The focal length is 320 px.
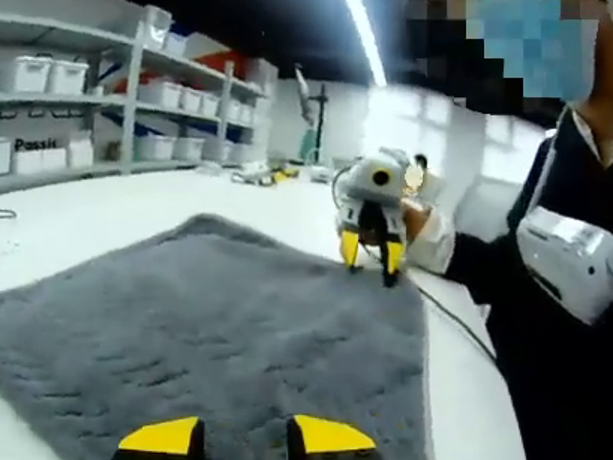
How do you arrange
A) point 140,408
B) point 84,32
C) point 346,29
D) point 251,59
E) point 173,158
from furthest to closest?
point 251,59 > point 346,29 > point 173,158 > point 84,32 > point 140,408

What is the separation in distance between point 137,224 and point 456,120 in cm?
640.3

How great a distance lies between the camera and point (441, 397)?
196 mm

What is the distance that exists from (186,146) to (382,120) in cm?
402.6

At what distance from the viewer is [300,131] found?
229.36 inches

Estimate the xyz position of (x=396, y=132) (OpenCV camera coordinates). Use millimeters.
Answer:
(1793, -1915, 5864)

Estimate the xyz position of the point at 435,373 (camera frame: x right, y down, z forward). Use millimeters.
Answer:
(110, 110, 225)

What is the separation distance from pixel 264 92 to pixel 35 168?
11.986 feet

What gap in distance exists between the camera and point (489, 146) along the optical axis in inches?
212.51

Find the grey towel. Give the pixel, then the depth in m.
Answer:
(209, 349), 0.186 m

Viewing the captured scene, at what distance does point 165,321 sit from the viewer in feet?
0.668

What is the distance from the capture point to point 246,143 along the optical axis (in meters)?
5.032

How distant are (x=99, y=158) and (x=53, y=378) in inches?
128.82

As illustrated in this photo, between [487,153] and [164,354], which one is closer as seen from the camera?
[164,354]

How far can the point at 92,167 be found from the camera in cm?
209.5

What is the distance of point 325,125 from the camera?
6241 millimetres

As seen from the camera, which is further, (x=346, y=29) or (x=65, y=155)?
(x=346, y=29)

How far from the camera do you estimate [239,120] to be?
415.5 cm
